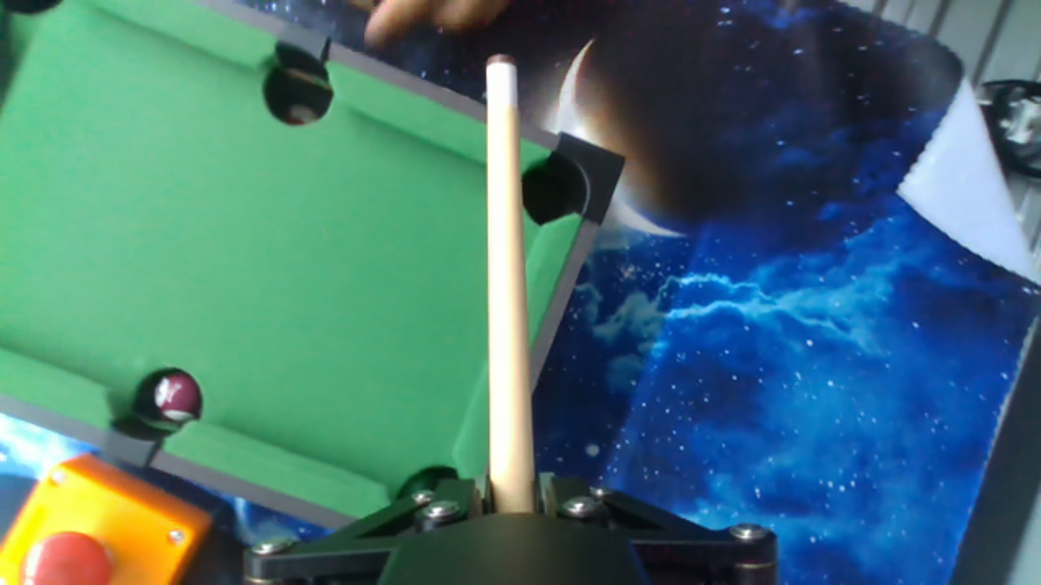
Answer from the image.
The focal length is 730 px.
Reading the picture like a line of English text, which of the cue at (511, 446) or the maroon ball at (179, 395) would you reach last? Answer: the cue
If this photo were printed on clear film and viewed from the back, would the cue at (511, 446) be on the right or left of the maroon ball at (179, 395)? Answer: left
